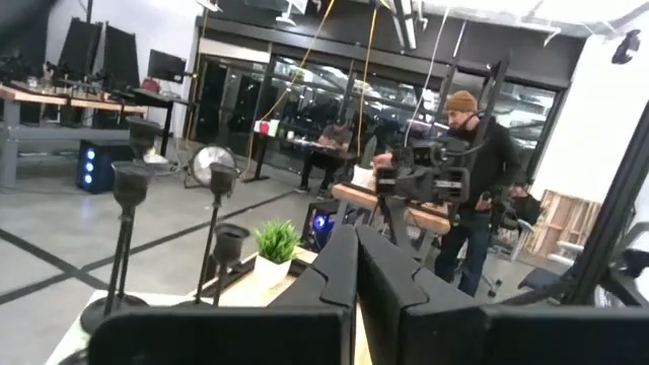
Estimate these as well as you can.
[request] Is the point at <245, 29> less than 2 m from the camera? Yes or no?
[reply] No.
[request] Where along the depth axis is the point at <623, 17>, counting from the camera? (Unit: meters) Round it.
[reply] 2.6
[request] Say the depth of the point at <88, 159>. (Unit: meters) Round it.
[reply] 2.8
